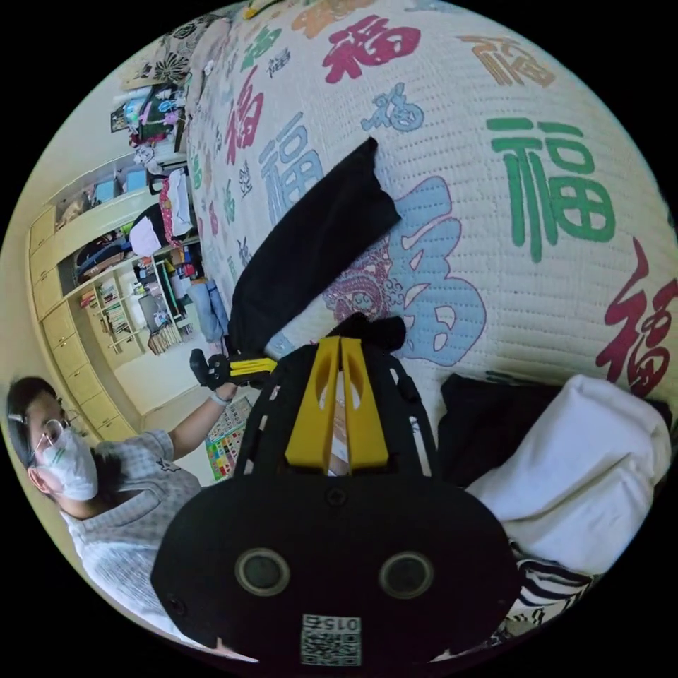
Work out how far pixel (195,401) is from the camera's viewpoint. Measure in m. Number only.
2.373

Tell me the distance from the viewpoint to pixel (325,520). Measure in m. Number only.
0.040

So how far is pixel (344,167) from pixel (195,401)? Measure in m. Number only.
3.172

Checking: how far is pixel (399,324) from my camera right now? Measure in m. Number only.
0.190

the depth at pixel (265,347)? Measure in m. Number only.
0.540

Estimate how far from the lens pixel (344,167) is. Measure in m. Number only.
0.134

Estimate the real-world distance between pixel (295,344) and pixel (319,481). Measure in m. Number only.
0.350

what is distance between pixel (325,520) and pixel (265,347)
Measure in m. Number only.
0.542

